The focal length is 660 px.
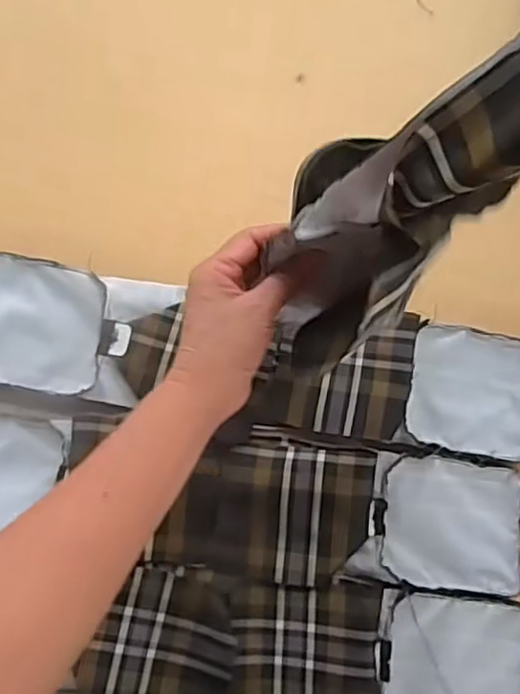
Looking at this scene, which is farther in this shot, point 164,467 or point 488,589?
point 488,589

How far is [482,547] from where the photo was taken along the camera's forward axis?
585mm

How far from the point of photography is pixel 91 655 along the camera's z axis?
1.769 ft

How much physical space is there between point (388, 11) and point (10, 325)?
1.546 feet

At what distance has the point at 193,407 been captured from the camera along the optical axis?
390 mm

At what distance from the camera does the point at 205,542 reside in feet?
1.923

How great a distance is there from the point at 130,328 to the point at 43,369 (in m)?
0.083

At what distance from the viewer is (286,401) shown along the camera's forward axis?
59.1cm

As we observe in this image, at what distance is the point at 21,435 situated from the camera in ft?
1.815

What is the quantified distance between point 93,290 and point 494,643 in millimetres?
457

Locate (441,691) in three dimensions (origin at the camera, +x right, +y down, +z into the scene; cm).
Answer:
(15.1, 28.7, 56.6)

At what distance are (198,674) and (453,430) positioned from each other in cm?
30.2

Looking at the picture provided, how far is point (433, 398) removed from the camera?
1.978ft

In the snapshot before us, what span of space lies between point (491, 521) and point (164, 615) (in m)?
0.295

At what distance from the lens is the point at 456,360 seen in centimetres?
60.9

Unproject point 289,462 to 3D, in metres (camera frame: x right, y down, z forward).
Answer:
(0.025, 0.100, 0.576)

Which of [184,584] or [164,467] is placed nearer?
[164,467]

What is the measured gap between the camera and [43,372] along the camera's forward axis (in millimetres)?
567

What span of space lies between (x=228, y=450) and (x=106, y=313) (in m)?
0.164

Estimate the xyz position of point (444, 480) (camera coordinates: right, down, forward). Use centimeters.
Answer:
(16.3, 11.7, 59.1)
